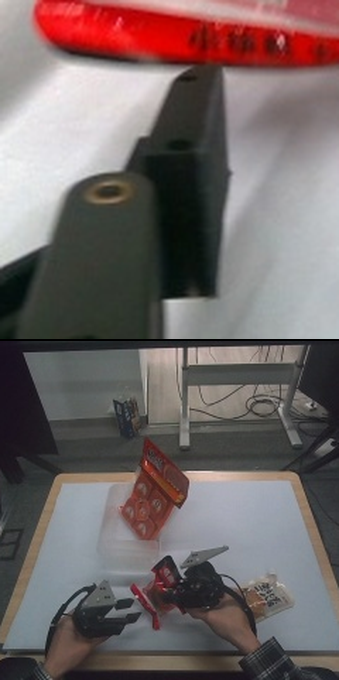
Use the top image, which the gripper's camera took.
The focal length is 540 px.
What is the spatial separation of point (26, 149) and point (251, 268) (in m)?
0.066

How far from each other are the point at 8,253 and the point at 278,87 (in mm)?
82

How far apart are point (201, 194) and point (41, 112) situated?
8.5cm

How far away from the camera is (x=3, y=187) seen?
146mm

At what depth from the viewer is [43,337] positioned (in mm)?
57

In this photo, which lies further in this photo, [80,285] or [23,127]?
[23,127]

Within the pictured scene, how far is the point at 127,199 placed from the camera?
0.251ft

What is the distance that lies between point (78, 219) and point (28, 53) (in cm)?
10.2

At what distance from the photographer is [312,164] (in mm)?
141

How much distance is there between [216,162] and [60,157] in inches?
2.65

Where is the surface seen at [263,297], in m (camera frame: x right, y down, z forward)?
(0.023, 0.030, 0.128)

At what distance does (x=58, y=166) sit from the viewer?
5.78 inches

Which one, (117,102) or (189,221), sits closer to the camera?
(189,221)

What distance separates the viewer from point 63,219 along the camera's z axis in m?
0.074

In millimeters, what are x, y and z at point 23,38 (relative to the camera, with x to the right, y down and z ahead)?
(-42, -39, 165)

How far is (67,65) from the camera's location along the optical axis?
0.525 ft

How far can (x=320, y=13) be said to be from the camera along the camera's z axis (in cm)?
13.1

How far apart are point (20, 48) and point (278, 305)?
0.103 metres

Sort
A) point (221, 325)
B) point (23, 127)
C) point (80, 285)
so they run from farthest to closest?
1. point (23, 127)
2. point (221, 325)
3. point (80, 285)

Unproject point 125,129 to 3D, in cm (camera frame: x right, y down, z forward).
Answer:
(-1.1, -1.1, 15.0)

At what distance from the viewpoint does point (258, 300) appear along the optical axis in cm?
12.8

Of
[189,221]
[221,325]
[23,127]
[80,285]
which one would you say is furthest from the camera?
[23,127]

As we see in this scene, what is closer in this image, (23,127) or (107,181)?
(107,181)
